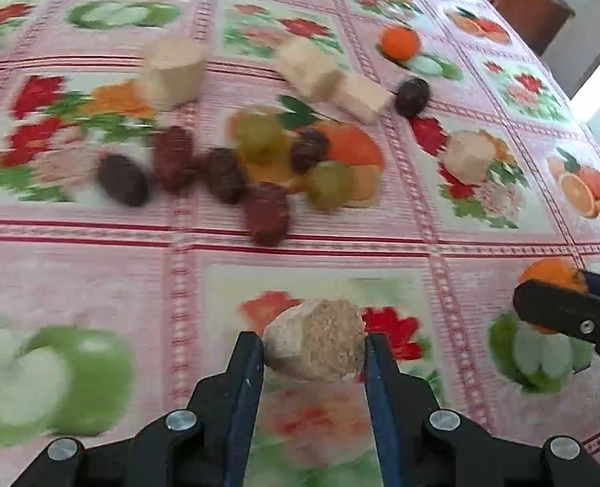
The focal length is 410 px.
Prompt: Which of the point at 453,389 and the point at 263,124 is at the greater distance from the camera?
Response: point at 263,124

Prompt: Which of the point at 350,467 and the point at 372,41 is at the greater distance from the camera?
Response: point at 372,41

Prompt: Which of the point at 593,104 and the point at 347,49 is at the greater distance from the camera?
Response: point at 593,104

